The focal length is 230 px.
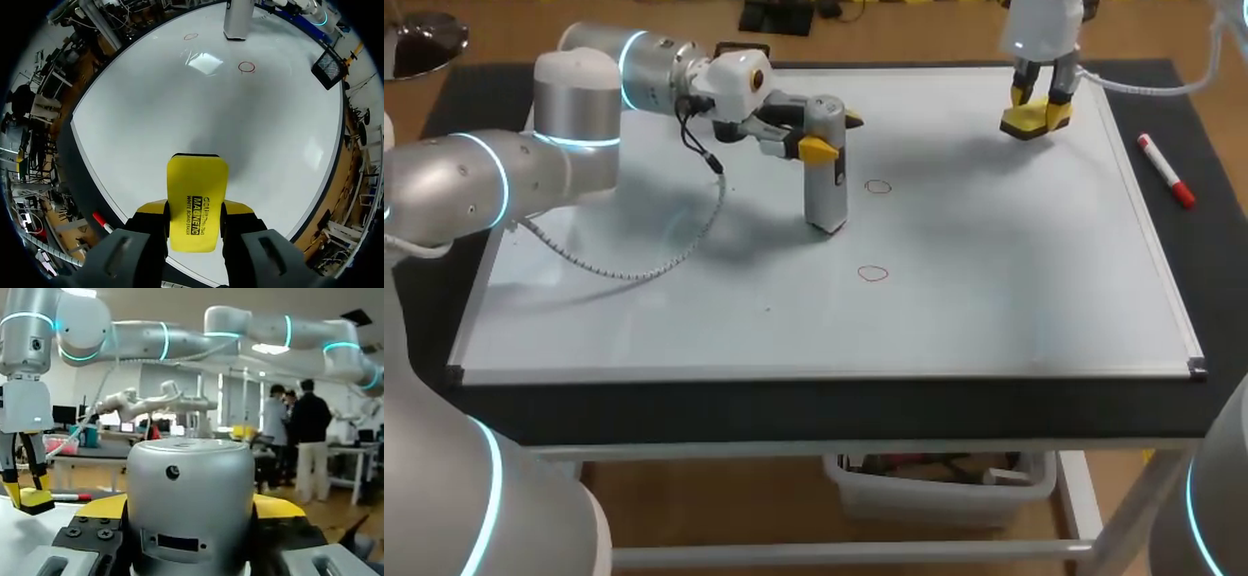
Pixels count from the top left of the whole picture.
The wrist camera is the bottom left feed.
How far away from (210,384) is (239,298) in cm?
277.8

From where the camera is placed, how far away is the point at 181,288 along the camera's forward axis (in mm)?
2380

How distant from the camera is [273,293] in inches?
90.63

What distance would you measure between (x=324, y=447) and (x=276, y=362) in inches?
106.44

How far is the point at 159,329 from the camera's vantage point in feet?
1.56

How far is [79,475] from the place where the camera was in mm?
3257

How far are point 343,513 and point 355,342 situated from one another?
7.886 ft

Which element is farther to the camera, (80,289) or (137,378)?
(137,378)

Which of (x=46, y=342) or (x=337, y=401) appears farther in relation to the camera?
(x=337, y=401)

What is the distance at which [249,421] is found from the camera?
5.00 metres

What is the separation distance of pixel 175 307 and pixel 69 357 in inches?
116.52

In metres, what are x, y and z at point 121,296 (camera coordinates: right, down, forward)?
(-0.972, -1.807, 2.518)

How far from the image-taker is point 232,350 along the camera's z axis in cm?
57.5

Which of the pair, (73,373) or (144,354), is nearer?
(144,354)

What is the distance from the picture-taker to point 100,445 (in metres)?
1.88

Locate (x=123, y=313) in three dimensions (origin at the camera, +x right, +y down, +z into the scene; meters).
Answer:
(-1.078, -1.816, 3.009)

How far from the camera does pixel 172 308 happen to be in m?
2.90
